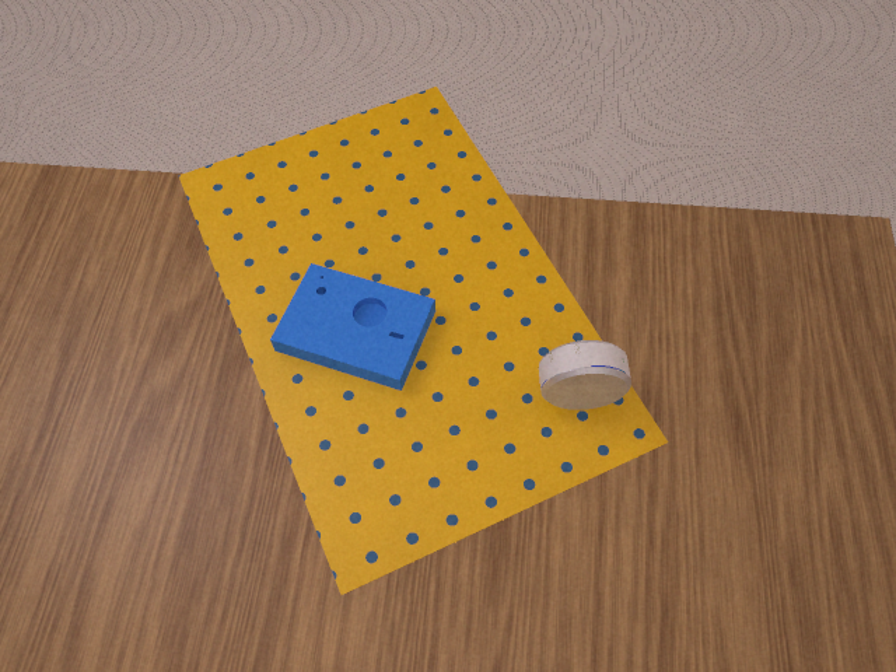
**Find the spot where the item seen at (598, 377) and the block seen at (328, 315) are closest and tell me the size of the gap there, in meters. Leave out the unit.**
0.127

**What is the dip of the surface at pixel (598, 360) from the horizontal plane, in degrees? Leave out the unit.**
10

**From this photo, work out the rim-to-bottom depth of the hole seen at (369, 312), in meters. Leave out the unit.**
0.011

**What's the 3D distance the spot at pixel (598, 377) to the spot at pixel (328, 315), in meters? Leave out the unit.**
0.285

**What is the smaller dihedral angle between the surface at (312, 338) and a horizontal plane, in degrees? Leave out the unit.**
0

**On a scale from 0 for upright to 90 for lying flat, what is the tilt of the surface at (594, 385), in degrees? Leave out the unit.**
0

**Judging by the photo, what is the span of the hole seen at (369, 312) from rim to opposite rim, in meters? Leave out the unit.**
0.036

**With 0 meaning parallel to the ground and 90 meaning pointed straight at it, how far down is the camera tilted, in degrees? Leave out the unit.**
60

